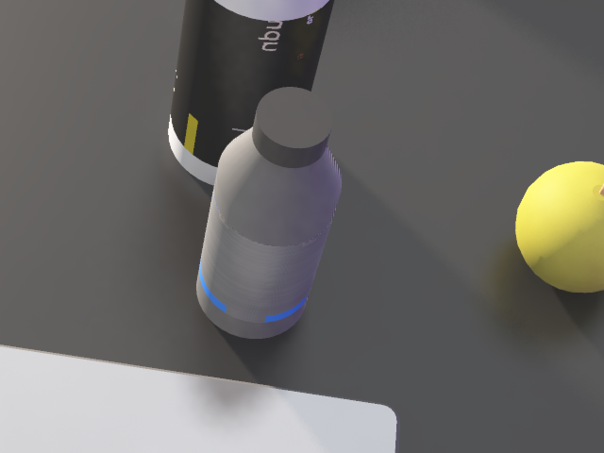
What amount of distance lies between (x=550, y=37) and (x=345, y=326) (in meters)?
0.22

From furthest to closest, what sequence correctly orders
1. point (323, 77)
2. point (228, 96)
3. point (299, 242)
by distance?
point (323, 77), point (228, 96), point (299, 242)

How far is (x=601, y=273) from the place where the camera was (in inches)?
26.04

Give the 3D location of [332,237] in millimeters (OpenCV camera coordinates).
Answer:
(15, 5, 693)

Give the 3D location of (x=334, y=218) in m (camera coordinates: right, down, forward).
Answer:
(0.016, -0.004, 0.699)

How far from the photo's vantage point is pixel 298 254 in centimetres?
60.2

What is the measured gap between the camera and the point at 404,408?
2.127ft

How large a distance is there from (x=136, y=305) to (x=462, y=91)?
0.22m

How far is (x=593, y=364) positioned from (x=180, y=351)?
192mm

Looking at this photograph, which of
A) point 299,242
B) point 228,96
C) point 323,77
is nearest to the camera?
point 299,242

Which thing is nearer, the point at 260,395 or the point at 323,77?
the point at 260,395

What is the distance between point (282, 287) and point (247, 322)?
0.106 ft

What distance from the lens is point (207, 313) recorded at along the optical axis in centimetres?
65.7

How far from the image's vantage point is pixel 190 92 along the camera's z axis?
65.8cm

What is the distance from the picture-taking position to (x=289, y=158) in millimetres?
560

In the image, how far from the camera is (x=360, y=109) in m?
0.74

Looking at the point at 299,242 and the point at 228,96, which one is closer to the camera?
the point at 299,242

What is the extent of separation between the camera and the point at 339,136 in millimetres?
728

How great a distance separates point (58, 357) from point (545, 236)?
22.4 centimetres

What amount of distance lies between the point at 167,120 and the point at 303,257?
14.5cm

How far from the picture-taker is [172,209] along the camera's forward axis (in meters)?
0.69

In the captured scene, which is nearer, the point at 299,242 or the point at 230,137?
the point at 299,242

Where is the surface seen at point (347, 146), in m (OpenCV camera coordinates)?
(0.023, -0.040, 0.725)
